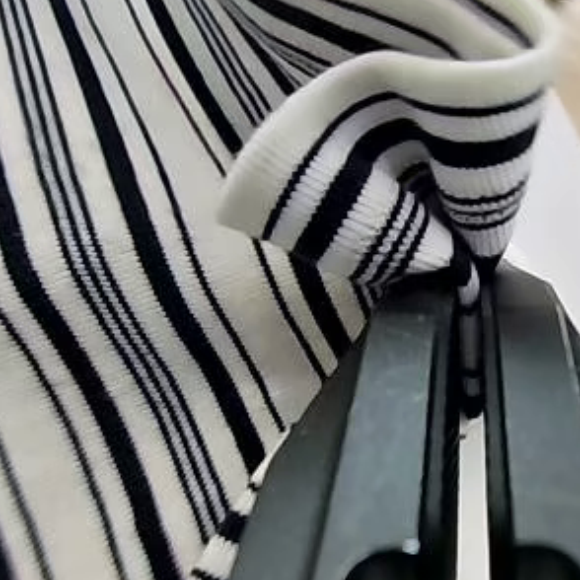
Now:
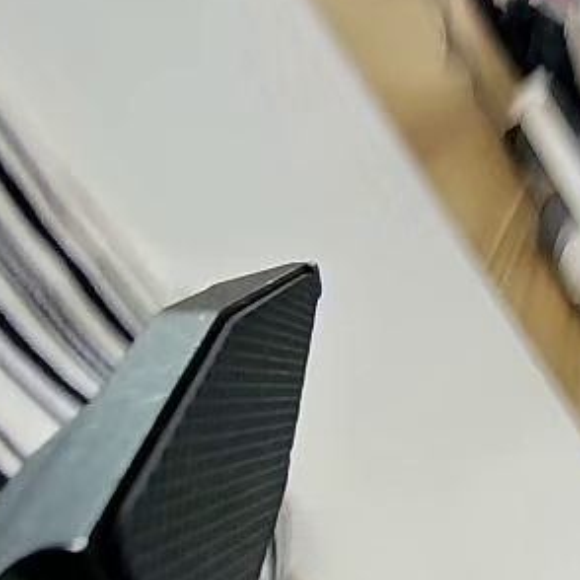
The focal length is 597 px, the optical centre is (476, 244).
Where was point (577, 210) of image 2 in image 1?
out of view
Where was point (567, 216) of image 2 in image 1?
out of view
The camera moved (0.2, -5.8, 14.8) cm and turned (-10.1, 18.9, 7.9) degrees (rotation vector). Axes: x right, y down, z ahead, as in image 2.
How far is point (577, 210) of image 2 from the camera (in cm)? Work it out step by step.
Match in image 1: out of view, so can't triangulate
Depth by eye ≈ 51.9 cm
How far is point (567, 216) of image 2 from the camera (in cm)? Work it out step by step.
Match in image 1: out of view, so can't triangulate
Depth by eye ≈ 53.2 cm
